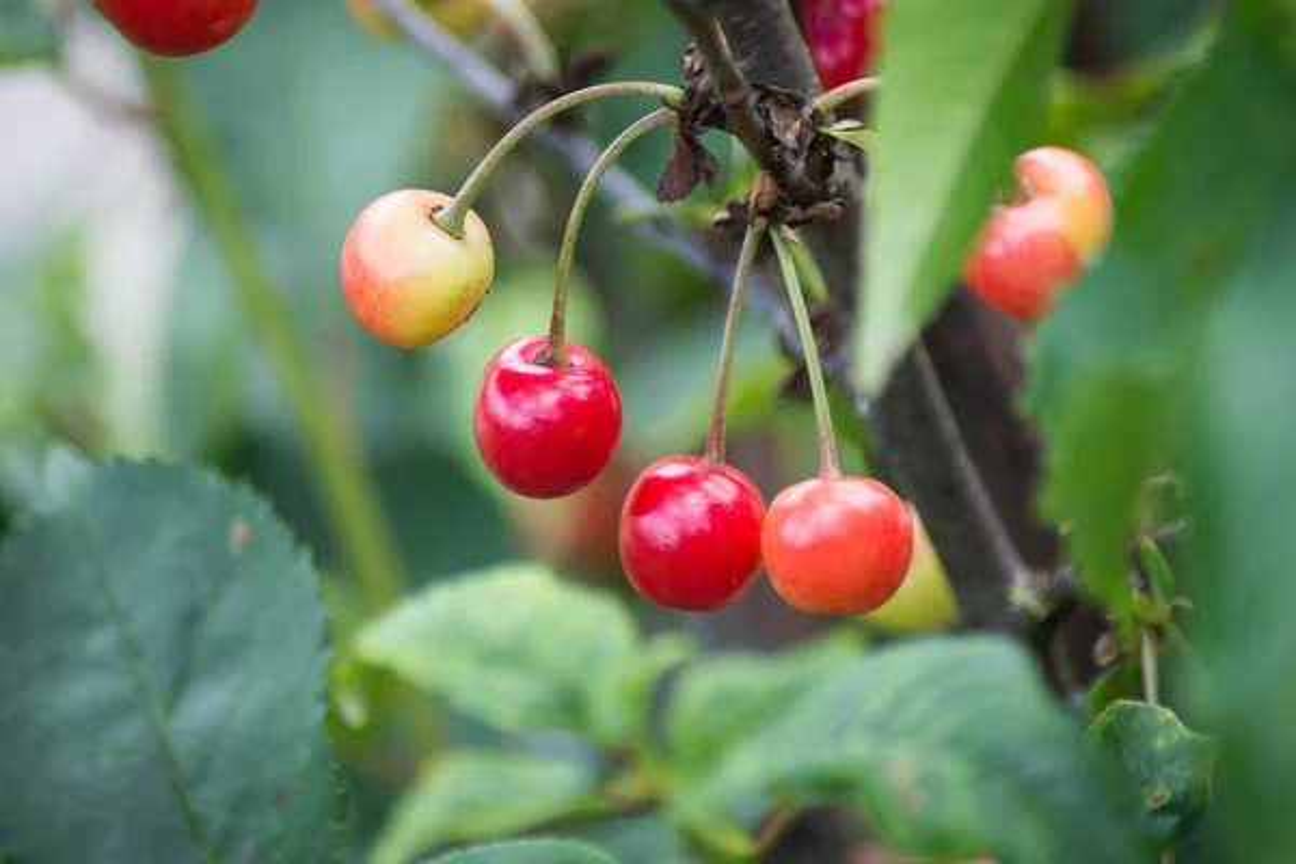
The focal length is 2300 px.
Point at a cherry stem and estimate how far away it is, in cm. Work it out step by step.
Position in the image: (575, 227)
Edge pixels: (543, 361), (655, 111)
Apparent span = √((655 − 543)² + (361 − 111)²) = 274 px
Real span ≈ 3.1 cm
Distance = focal length × real span ÷ apparent span = 2300 × 3.1 ÷ 274 = 26.0 cm
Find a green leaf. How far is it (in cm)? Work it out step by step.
Position in the image: (508, 646)
Edge pixels: (359, 633), (631, 655)
Apparent span = √((631 − 359)² + (655 − 633)²) = 273 px
Real span ≈ 4.4 cm
Distance = focal length × real span ÷ apparent span = 2300 × 4.4 ÷ 273 = 37.1 cm
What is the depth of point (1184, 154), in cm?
20.9
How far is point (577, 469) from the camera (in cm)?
26.4
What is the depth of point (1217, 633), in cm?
19.6
